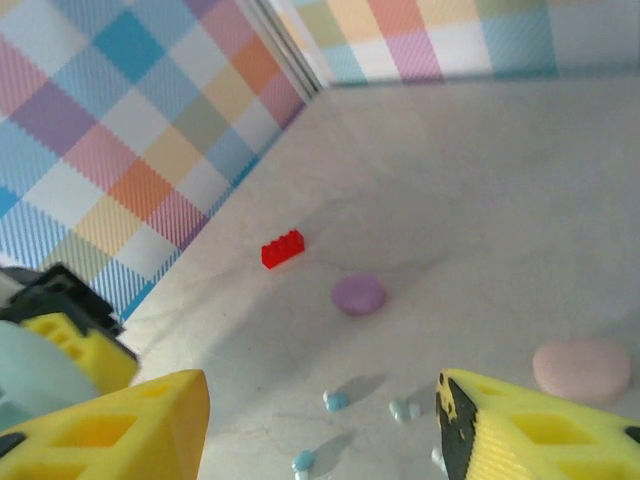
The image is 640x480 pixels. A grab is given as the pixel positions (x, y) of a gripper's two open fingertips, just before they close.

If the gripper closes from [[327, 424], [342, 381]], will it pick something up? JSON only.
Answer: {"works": true}

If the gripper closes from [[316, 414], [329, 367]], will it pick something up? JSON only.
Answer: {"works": false, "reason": "slips"}

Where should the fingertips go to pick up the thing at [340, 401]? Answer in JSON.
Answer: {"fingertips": [[331, 423], [339, 384]]}

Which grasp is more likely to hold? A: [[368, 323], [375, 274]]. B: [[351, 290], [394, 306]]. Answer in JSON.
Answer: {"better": "A", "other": "finger_hits_object"}

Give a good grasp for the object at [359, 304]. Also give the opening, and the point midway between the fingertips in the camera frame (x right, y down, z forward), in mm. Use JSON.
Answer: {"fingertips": [[330, 306], [394, 292]], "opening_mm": 81, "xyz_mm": [52, 66, 448]}

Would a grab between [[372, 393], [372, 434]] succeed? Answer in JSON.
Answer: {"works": false, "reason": "misses"}

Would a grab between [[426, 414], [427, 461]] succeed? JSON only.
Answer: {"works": false, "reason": "misses"}

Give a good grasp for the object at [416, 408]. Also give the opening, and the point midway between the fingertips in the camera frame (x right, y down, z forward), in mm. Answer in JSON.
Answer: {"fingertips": [[401, 377], [410, 447]], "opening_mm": 61, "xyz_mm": [81, 152, 351]}

